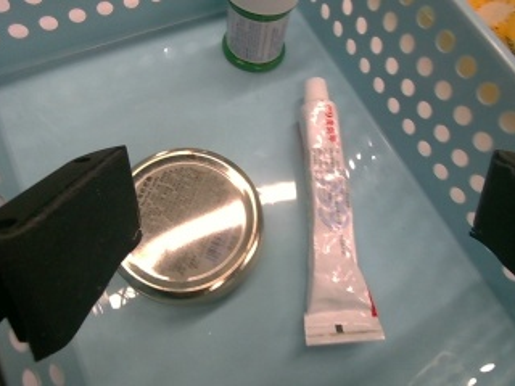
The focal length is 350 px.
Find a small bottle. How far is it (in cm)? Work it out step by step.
Location: (256, 36)
Edges: (224, 35), (284, 35)
Apparent size = 284 - 224 = 60 px
Real size ~ 3.5 cm
Distance from the camera = focal length * real size / apparent size = 350 * 3.5 / 60 = 20.4 cm
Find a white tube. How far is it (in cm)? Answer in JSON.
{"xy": [335, 242], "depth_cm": 16.6}
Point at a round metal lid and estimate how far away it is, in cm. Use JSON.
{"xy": [192, 225], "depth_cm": 15.1}
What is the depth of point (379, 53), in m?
0.19
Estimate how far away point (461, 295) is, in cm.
18.3
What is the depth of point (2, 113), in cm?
18.2
